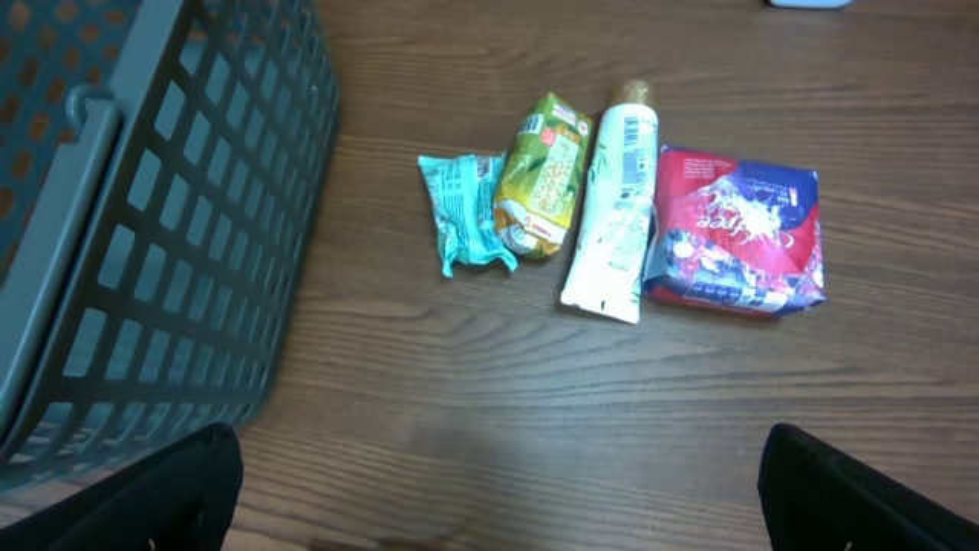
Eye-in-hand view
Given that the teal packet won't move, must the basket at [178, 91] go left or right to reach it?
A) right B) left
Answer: A
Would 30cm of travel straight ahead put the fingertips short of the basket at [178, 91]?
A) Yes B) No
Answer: B
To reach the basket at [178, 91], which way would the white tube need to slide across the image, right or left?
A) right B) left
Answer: B
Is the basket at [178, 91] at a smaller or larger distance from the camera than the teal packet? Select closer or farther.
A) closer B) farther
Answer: A
